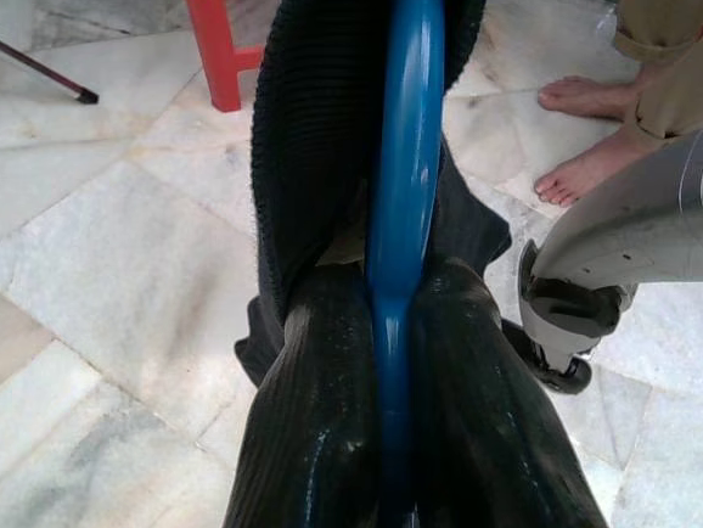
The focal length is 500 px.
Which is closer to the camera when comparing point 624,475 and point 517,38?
point 624,475

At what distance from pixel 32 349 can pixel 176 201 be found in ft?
1.132

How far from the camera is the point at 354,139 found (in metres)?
0.083

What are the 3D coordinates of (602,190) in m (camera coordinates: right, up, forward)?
(0.172, 0.050, 0.337)

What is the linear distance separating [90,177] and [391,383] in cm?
99.6

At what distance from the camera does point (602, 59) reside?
3.264ft

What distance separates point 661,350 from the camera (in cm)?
77.5

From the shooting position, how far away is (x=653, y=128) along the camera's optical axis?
0.813 meters

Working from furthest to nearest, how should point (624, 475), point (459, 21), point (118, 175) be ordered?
point (118, 175) → point (624, 475) → point (459, 21)

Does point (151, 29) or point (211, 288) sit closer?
point (211, 288)

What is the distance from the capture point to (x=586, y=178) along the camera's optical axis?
0.880 m

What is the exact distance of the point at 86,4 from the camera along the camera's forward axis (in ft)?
3.416

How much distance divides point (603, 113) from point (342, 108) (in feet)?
3.353

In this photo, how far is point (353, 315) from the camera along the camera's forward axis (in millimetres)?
72

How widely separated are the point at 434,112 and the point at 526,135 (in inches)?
37.63

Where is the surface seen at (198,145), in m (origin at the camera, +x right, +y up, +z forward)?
(-0.290, 0.225, 0.929)

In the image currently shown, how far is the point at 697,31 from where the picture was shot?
0.763 metres

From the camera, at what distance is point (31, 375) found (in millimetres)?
803

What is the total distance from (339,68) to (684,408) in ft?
2.858

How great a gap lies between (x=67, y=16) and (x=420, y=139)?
4.109ft

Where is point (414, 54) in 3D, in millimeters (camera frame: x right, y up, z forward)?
(9, 31, 71)

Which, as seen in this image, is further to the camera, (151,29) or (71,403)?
(151,29)

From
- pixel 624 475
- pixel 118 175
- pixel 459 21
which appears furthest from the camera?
pixel 118 175
